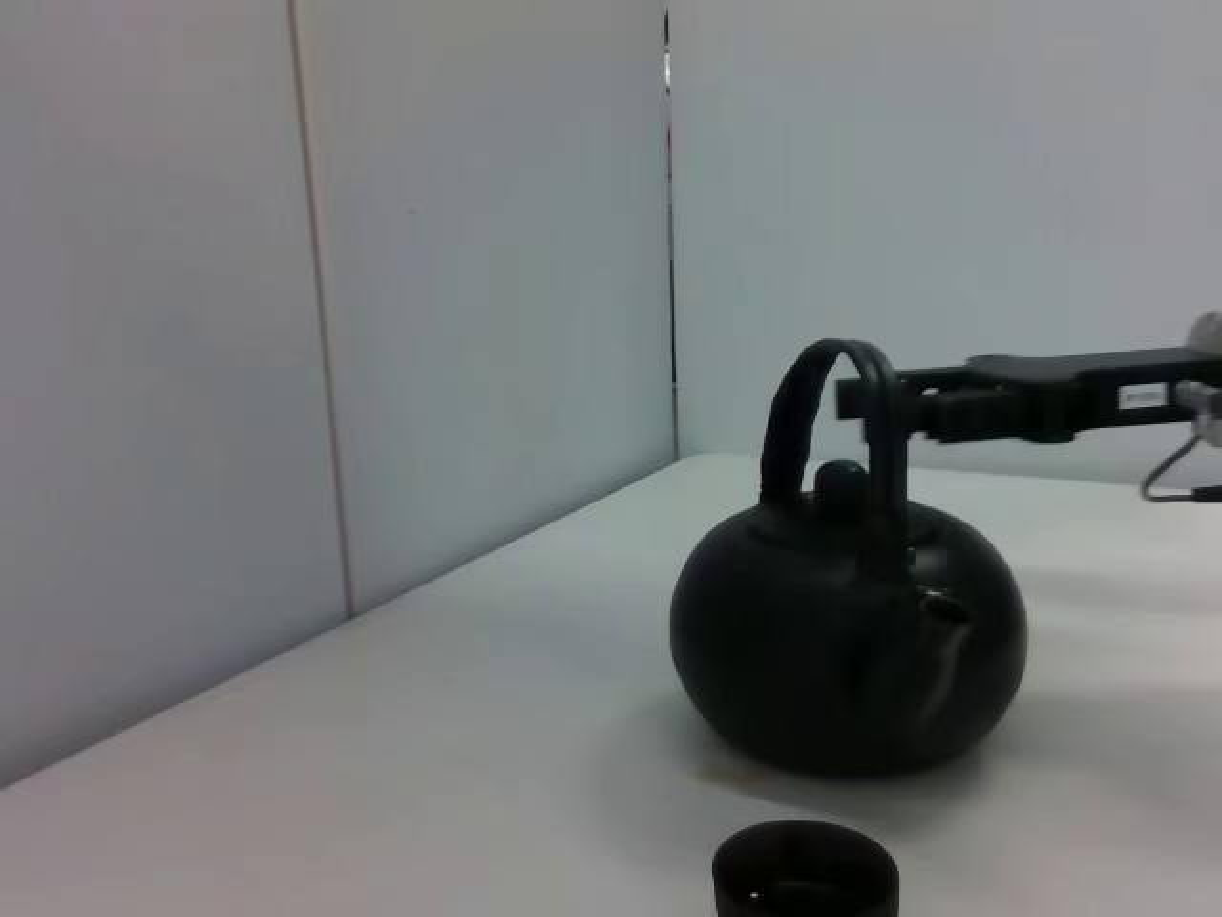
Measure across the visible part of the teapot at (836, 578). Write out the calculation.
True size ≈ 11.7 cm
Edges: (676, 670), (948, 514)
Size in the image = √((948 − 676)² + (670 − 514)²) = 314 px
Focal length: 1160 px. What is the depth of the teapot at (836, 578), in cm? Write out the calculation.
Distance from the camera = focal length × true size ÷ size in the image = 1160 × 11.7 ÷ 314 = 43.2 cm
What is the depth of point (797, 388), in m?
0.43
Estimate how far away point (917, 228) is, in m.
0.84
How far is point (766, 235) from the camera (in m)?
0.90
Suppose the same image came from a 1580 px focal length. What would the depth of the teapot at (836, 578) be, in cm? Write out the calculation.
Distance from the camera = focal length × true size ÷ size in the image = 1580 × 11.7 ÷ 314 = 58.9 cm
